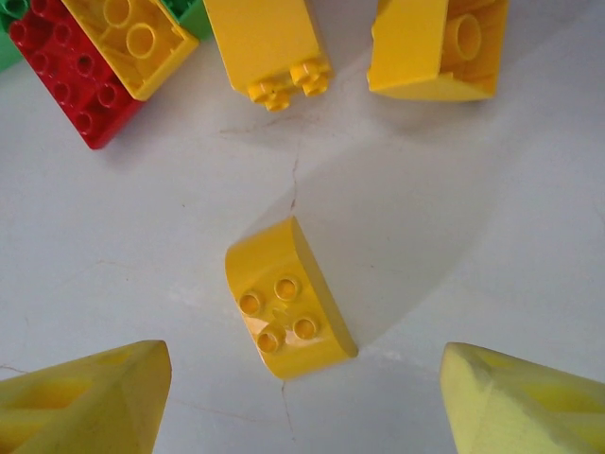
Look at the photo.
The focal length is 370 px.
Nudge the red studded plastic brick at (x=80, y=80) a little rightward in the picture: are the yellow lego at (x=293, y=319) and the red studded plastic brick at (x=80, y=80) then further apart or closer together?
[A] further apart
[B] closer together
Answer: B
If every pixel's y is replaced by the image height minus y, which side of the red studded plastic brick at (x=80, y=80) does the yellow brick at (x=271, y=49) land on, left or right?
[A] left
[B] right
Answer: B
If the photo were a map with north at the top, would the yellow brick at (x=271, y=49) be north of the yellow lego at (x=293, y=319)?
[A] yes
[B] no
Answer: A
